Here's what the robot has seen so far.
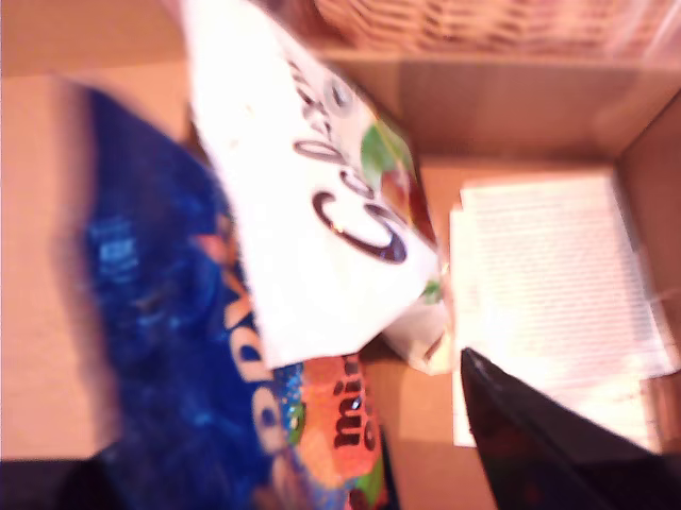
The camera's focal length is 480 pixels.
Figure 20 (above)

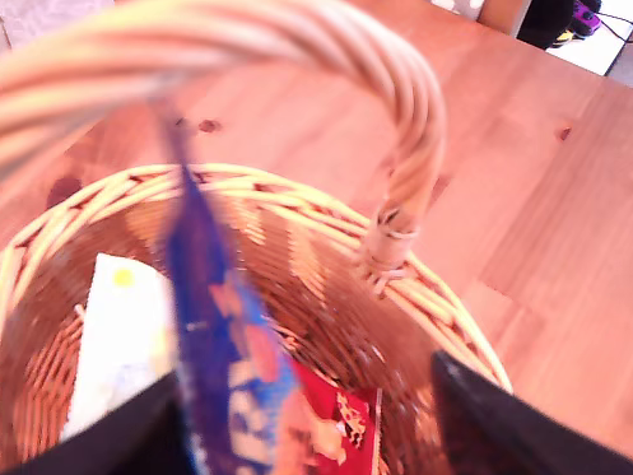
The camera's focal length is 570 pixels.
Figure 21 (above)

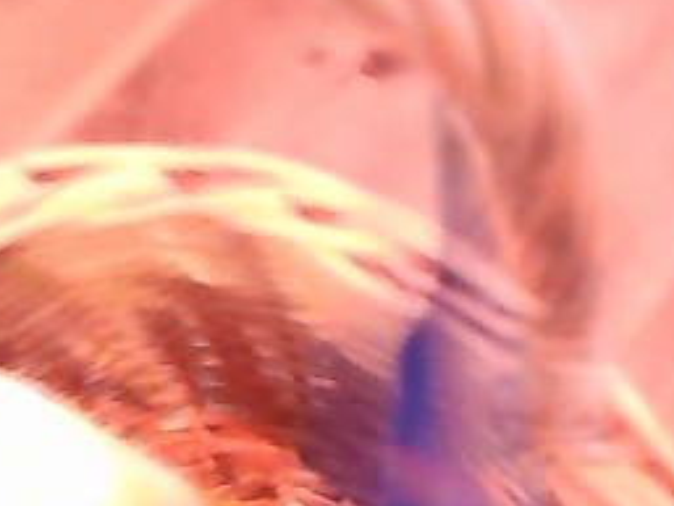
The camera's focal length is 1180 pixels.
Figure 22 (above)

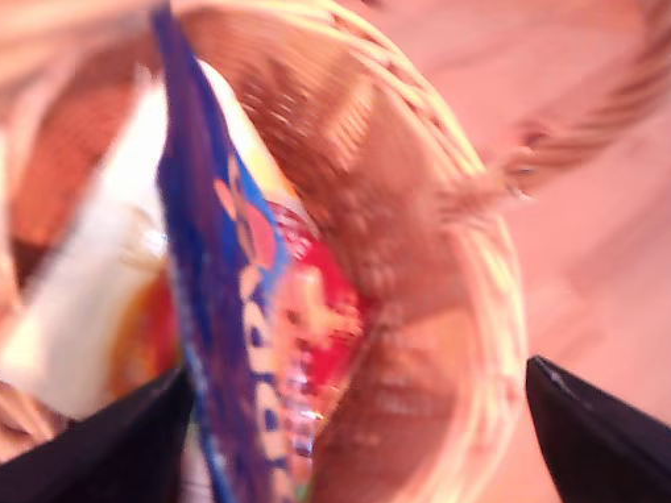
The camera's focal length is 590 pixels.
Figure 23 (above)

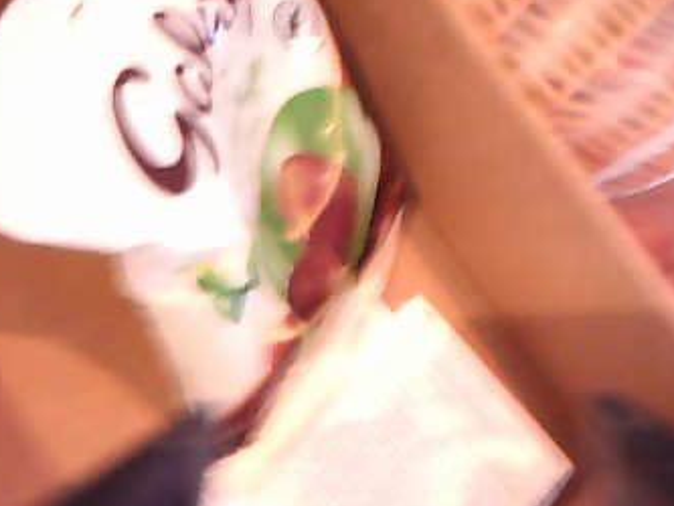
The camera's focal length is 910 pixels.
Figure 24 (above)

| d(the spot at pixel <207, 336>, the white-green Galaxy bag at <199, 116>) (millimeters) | 53 |
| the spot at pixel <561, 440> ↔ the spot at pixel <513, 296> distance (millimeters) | 49 |
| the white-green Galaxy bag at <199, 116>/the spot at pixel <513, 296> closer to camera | white-green Galaxy bag at <199, 116> |
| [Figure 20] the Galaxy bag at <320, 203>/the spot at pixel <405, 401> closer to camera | Galaxy bag at <320, 203> |
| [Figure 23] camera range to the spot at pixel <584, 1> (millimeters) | 437 |
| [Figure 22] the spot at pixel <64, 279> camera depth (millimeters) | 241 |
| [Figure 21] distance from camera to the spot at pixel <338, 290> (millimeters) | 257 |
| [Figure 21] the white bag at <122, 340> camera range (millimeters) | 168 |
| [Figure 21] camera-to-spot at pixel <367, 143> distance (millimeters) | 406 |
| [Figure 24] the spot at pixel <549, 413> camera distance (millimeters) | 300 |
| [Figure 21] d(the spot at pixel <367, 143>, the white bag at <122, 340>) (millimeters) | 273 |
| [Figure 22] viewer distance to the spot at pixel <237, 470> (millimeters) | 279 |
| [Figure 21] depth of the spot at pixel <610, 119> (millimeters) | 417 |
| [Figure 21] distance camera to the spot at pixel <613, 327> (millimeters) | 337 |
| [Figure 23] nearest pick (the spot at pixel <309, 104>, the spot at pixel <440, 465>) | spot at pixel <440, 465> |
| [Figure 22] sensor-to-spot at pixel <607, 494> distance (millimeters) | 188 |
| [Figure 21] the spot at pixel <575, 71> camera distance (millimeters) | 441 |
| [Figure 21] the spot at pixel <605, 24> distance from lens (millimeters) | 986 |
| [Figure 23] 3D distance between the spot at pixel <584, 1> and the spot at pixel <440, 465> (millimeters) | 380 |
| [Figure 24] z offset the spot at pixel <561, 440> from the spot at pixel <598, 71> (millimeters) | 42 |
